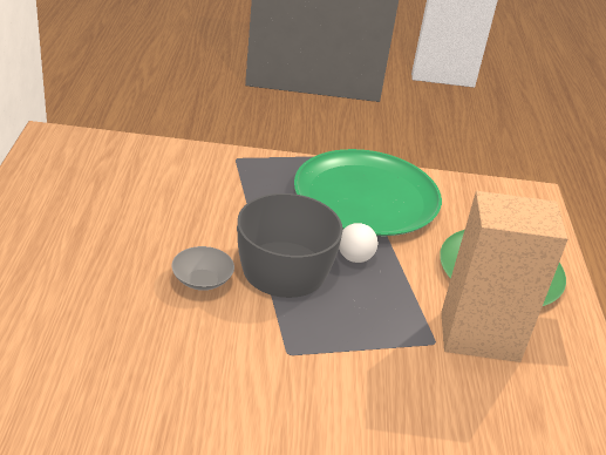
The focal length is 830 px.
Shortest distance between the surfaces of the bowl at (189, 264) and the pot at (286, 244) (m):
0.011
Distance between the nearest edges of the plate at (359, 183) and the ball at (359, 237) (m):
0.010
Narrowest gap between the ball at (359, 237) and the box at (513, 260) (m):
0.125
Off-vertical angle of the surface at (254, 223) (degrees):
8
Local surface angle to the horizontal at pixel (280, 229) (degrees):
78
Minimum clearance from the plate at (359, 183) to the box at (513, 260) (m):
0.152
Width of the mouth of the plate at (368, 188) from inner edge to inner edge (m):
0.227
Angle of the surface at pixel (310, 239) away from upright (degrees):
13
